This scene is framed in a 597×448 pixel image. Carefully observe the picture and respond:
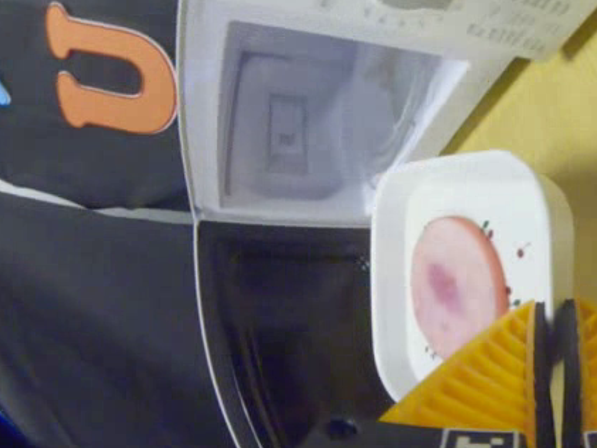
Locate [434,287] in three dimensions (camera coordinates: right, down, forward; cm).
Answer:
(6.6, 3.7, 22.2)

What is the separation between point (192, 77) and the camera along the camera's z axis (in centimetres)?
30.6

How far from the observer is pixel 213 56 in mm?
287

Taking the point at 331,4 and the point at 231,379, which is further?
the point at 231,379

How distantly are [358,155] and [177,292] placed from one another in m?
0.91

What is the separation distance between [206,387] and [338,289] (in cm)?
84.5

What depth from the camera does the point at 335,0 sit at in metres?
0.20

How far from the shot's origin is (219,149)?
40.6cm

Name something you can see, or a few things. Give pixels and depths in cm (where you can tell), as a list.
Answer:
- plate (532,216)
- open microwave (365,17): 21.3 cm

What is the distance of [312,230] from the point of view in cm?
51.2

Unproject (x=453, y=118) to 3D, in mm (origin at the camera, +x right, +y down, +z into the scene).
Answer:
(130, -102, 357)

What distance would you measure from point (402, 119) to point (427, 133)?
0.116 ft

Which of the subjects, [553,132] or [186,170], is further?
[186,170]

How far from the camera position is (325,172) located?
54.4 centimetres

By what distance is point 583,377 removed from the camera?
8.8 cm

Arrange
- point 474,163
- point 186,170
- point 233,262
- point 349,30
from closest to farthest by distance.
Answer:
point 474,163, point 349,30, point 186,170, point 233,262

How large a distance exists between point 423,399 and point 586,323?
0.06 metres

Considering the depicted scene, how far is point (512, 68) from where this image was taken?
30.0 cm
